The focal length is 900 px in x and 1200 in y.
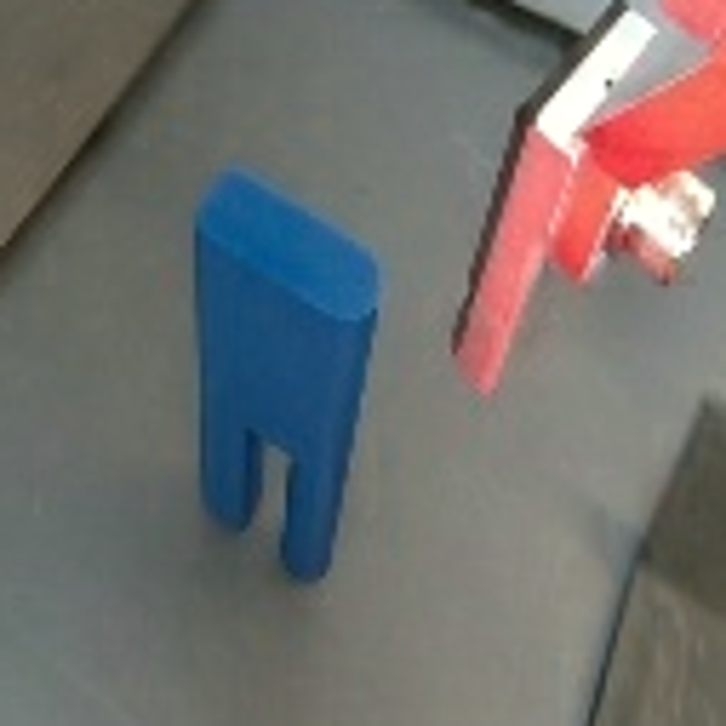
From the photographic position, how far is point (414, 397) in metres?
0.290

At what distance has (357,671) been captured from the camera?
0.251 metres

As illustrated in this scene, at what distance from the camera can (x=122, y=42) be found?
31.7 centimetres

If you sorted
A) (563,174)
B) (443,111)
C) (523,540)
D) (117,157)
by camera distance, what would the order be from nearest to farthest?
(563,174)
(523,540)
(117,157)
(443,111)

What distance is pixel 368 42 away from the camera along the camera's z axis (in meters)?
0.355

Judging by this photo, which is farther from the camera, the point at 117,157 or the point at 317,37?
the point at 317,37

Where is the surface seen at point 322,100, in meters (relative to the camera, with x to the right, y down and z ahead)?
(-0.016, -0.075, 0.339)

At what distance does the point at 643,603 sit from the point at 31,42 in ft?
0.758

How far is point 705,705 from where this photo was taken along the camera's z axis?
255 millimetres

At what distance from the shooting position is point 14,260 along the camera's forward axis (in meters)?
0.289

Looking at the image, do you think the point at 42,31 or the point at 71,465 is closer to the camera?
the point at 71,465

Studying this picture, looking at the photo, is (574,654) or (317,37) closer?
(574,654)

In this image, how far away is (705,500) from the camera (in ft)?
0.856

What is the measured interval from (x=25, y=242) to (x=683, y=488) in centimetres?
21.1

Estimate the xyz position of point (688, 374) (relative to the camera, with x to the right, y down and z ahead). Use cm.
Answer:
(10.3, 0.2, 30.8)

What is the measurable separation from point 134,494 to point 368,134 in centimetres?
13.7

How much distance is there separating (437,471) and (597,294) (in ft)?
0.260

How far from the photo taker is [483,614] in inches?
10.36

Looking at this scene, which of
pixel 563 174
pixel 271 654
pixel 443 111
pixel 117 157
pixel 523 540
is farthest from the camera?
pixel 443 111

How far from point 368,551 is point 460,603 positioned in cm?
2.8

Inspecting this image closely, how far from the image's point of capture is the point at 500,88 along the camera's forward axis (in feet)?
1.155

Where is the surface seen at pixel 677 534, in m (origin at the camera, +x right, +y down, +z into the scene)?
(0.085, 0.035, 0.265)

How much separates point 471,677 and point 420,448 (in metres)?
0.054
